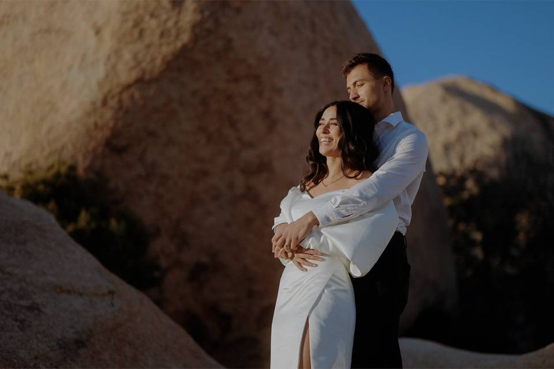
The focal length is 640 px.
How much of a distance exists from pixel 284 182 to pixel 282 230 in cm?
384

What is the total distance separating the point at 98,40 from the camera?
6652 millimetres

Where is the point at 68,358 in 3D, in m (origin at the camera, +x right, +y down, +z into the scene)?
(-1.13, 0.95, 3.49)

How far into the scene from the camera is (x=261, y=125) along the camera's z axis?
21.6 ft

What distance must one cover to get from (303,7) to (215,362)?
13.6 feet

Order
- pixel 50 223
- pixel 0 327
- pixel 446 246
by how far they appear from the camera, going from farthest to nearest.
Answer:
pixel 446 246
pixel 50 223
pixel 0 327

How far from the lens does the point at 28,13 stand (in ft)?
23.3

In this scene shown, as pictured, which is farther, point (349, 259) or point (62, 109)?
point (62, 109)

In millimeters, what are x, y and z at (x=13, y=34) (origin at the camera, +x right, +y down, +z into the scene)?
(-2918, -1659, 7109)

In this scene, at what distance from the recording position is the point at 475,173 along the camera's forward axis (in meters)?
11.0

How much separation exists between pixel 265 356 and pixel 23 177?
298 cm

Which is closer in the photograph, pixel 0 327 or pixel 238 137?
pixel 0 327

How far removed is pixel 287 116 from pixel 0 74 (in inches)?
127

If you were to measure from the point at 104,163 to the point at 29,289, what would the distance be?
2813 millimetres

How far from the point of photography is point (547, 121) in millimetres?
14836

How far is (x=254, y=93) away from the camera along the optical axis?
6.60 meters

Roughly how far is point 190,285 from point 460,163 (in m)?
9.00

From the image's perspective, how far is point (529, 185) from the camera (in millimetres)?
10719

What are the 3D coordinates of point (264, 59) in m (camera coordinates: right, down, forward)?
(-0.13, -1.29, 6.62)

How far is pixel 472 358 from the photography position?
4.54m

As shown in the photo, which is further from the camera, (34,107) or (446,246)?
(446,246)

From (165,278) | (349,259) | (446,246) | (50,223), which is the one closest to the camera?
(349,259)

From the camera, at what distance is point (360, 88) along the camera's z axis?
2.96 meters
